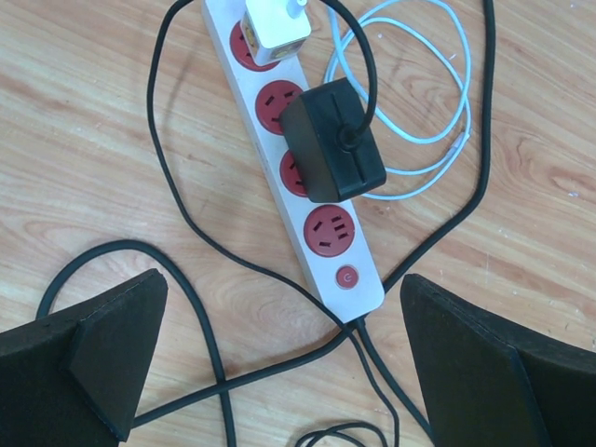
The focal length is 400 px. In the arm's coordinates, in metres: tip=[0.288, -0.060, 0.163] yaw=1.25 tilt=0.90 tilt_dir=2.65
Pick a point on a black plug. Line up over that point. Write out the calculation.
Black plug: pixel (333, 140)
Where the gripper would land: (244, 252)
Offset right in the picture ≈ 0.036 m
Offset up in the picture ≈ 0.065 m
Picture right, in the arm's axes = (cos(yaw), sin(yaw)) = (cos(1.25), sin(1.25)) = (0.315, 0.949)
Picture up, in the arm's axes = (-sin(yaw), cos(yaw)) = (-0.949, 0.315)
Move = offset right · picture right + offset up · picture up = 0.036 · (0.315, 0.949) + 0.065 · (-0.949, 0.315) = (-0.050, 0.055) m
New position = tip + move = (0.288, -0.060) + (-0.050, 0.055) = (0.238, -0.005) m
Distance to move = √((-0.050)² + 0.055²) = 0.074 m
Lined up to begin with (within 0.02 m)? 0.074 ≥ 0.02, so no
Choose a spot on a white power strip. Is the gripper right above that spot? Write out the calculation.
White power strip: pixel (322, 270)
Where the gripper would land: (244, 252)
Offset right in the picture ≈ 0.052 m
Offset up in the picture ≈ -0.011 m
Picture right, in the arm's axes = (cos(yaw), sin(yaw)) = (cos(1.25), sin(1.25)) = (0.315, 0.949)
Picture up, in the arm's axes = (-sin(yaw), cos(yaw)) = (-0.949, 0.315)
Move = offset right · picture right + offset up · picture up = 0.052 · (0.315, 0.949) + (-0.011) · (-0.949, 0.315) = (0.027, 0.046) m
New position = tip + move = (0.288, -0.060) + (0.027, 0.046) = (0.315, -0.014) m
Distance to move = √(0.027² + 0.046²) = 0.053 m
Lined up (within 0.02 m)? 0.053 ≥ 0.02, so no
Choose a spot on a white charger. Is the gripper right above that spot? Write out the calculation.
White charger: pixel (277, 28)
Where the gripper would land: (244, 252)
Offset right in the picture ≈ 0.010 m
Offset up in the picture ≈ 0.134 m
Picture right, in the arm's axes = (cos(yaw), sin(yaw)) = (cos(1.25), sin(1.25)) = (0.315, 0.949)
Picture up, in the arm's axes = (-sin(yaw), cos(yaw)) = (-0.949, 0.315)
Move = offset right · picture right + offset up · picture up = 0.010 · (0.315, 0.949) + 0.134 · (-0.949, 0.315) = (-0.124, 0.052) m
New position = tip + move = (0.288, -0.060) + (-0.124, 0.052) = (0.164, -0.008) m
Distance to move = √((-0.124)² + 0.052²) = 0.134 m
Lined up (within 0.02 m)? 0.134 ≥ 0.02, so no
